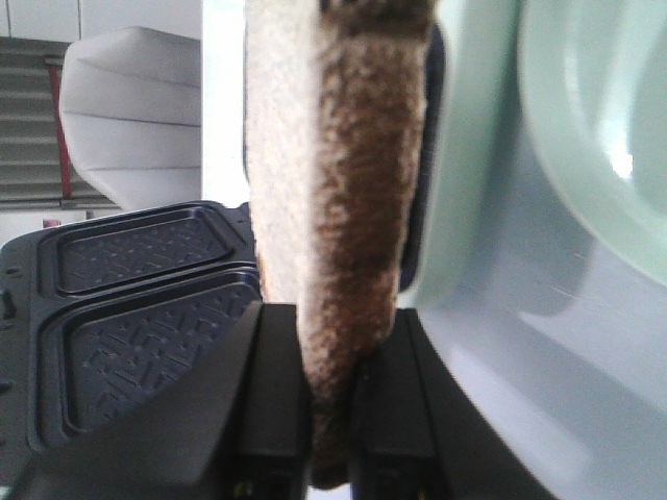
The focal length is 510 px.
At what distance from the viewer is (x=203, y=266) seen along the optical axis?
34.2 centimetres

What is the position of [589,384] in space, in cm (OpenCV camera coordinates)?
(11.7, 7.2, 23.6)

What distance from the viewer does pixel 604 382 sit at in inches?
9.04

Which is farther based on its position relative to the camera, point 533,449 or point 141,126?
point 141,126

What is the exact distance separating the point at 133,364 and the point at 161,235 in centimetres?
14.5

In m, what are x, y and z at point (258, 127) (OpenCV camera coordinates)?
(-0.024, -0.032, 0.164)

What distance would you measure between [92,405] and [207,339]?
64 millimetres

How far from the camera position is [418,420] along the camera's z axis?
0.079 meters

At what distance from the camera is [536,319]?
0.851 ft

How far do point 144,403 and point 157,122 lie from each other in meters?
1.472

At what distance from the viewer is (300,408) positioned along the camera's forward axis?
0.083 meters

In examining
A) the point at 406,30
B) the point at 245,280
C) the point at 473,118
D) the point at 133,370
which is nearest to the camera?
the point at 406,30

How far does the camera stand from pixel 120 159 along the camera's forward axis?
140.6 cm

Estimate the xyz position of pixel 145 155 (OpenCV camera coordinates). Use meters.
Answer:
(-0.525, -0.198, 1.427)

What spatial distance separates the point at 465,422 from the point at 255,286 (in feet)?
0.847

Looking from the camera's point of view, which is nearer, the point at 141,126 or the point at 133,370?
the point at 133,370

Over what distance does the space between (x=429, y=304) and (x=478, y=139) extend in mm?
87

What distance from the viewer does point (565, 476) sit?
250mm

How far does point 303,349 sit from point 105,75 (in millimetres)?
1414

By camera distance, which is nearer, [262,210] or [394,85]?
[394,85]

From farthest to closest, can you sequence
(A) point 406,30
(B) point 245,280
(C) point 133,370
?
(B) point 245,280, (C) point 133,370, (A) point 406,30

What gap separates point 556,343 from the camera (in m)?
0.250

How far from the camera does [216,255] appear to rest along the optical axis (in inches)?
14.03
